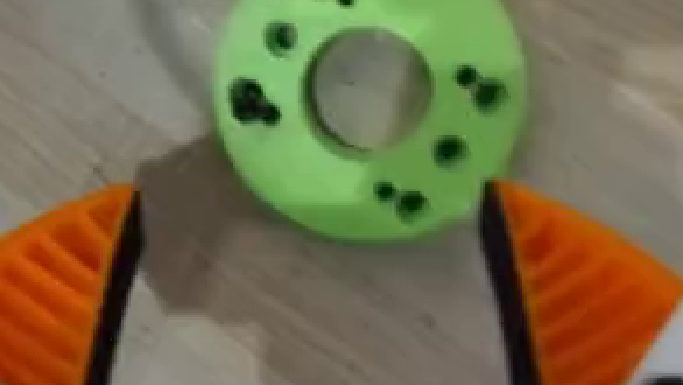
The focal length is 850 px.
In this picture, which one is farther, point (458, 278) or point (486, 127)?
point (458, 278)

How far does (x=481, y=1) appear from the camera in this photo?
237 millimetres

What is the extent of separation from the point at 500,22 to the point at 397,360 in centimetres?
11.3

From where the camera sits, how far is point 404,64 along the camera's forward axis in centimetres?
25.9

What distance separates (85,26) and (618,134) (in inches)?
6.61

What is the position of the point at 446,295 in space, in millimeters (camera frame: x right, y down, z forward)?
(33, 33, 275)

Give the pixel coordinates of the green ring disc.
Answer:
(369, 85)

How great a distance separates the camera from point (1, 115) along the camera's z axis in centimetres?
27.0

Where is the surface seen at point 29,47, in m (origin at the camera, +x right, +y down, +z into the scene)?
(-0.100, -0.046, 0.265)

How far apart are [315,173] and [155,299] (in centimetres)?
7.5

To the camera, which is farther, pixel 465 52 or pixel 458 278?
pixel 458 278

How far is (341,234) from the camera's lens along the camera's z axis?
252mm

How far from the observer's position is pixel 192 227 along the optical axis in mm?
275

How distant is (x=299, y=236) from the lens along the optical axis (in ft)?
0.898

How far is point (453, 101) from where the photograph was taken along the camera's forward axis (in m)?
0.243

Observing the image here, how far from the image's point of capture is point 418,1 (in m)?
0.238
